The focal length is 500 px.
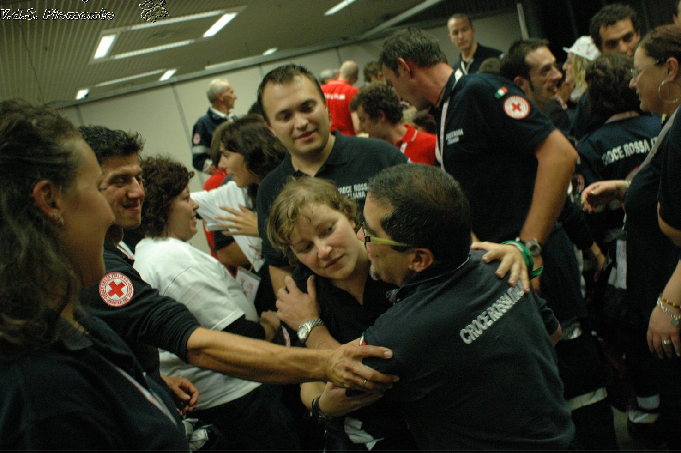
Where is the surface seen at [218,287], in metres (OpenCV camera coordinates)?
(-0.48, 0.24, 1.97)

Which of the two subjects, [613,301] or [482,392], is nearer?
[482,392]

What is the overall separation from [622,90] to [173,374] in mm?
2471

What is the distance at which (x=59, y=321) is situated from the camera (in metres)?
0.93

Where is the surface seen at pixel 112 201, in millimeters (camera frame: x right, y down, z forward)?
(-798, -87, 1761)

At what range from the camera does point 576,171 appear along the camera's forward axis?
8.92ft

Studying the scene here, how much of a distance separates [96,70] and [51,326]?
118cm

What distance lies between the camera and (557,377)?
4.67 feet

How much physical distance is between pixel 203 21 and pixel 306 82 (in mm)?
455

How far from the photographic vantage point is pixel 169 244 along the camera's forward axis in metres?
2.05

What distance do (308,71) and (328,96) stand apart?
1263 mm

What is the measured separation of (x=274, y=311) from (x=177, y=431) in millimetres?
1293

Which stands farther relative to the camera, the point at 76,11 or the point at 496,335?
the point at 76,11

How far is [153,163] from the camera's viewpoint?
2183 mm

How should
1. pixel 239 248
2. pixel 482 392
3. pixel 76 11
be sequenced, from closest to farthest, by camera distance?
pixel 482 392
pixel 76 11
pixel 239 248

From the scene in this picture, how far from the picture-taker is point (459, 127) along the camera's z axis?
2190 mm

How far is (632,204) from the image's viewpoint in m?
2.01

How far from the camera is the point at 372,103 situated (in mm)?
3224

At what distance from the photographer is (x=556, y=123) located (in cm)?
350

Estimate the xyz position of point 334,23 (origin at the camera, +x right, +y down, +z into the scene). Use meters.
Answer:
(-0.02, -0.84, 2.09)

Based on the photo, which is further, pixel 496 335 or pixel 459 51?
pixel 459 51

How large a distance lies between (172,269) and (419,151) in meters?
1.85

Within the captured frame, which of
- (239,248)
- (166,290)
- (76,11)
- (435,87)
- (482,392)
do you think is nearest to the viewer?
(482,392)
